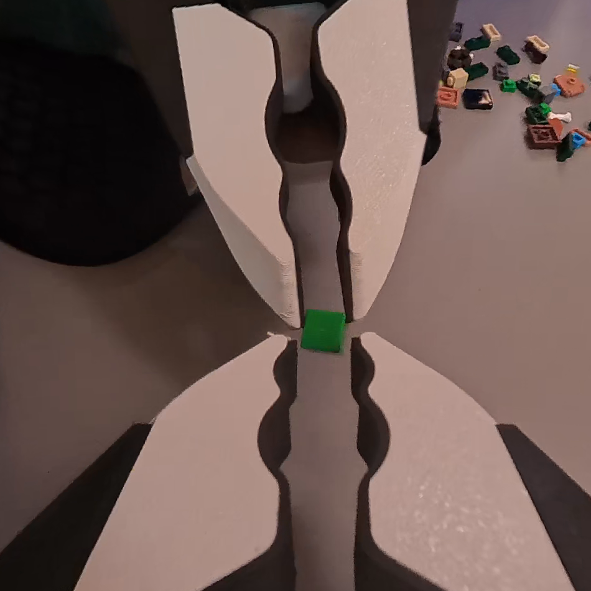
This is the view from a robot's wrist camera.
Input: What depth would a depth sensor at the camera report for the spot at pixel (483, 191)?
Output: 0.287 metres
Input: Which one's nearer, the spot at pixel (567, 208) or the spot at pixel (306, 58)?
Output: the spot at pixel (306, 58)
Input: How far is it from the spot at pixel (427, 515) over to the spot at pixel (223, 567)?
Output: 0.031 metres
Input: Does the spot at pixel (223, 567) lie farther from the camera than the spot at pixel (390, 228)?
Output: no
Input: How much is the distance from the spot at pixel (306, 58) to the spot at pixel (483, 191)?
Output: 0.151 metres
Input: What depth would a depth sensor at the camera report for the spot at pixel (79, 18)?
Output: 0.280 metres
